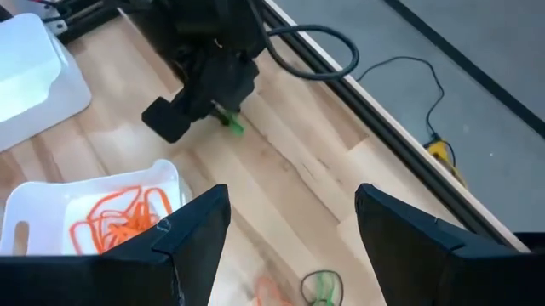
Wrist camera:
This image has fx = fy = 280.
**Quick one: point <161, 170> or point <383, 59>, which is farther out from the camera?**
Point <383, 59>

**What is the distance between the camera and point <106, 186>?**
0.385 metres

**Give me the depth of point <368, 52>.**
1.491 metres

**At what distance from the camera does point <342, 273> appear?**
0.354 metres

**Would point <272, 127> be more than 0.9 metres from the camera in this shot? Write 1 for yes and 0 for no.**
0

